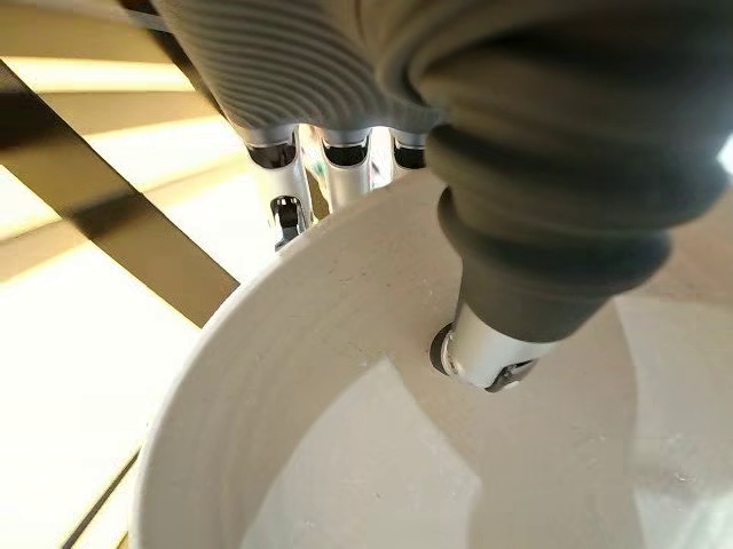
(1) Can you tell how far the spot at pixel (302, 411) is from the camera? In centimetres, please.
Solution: 12.7 centimetres
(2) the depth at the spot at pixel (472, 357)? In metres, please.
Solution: 0.091 metres
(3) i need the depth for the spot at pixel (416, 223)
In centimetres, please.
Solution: 10.5 centimetres
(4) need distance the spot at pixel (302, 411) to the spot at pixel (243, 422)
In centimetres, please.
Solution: 2.2 centimetres
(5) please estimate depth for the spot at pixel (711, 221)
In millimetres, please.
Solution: 111 millimetres
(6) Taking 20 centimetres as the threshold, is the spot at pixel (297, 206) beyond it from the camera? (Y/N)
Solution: N
